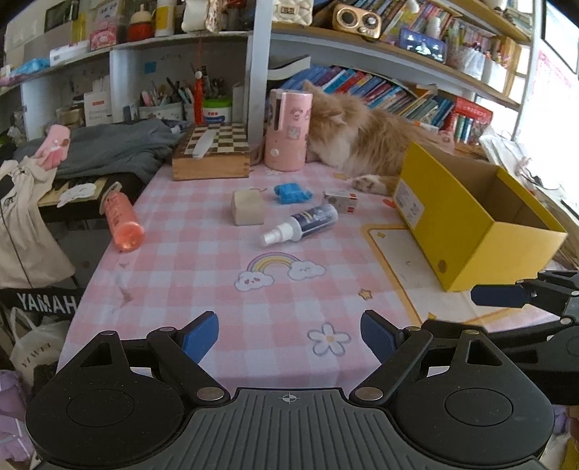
gripper opening for the pink cylinder located at (287, 130) - 8 cm
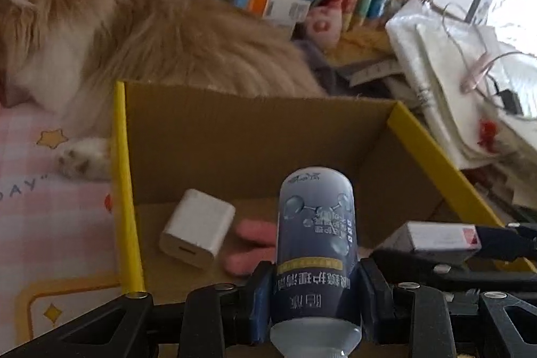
gripper opening for the white charger block located at (197, 230) - 4 cm
